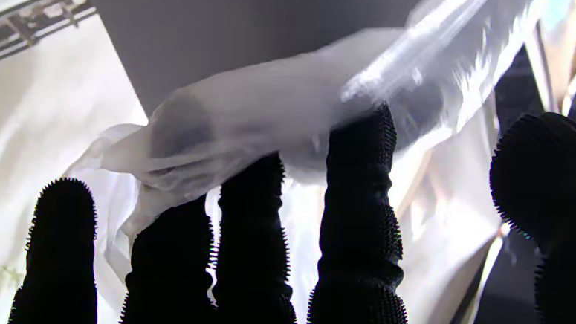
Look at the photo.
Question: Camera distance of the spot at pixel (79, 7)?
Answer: I'd say 0.45 metres.

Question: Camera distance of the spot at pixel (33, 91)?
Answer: I'd say 0.42 metres.

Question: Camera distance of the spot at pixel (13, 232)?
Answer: I'd say 0.40 metres.

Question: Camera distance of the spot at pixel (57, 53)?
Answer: I'd say 0.43 metres.

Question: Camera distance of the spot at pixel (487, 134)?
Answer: I'd say 1.18 metres.

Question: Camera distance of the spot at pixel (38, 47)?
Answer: I'd say 0.42 metres.

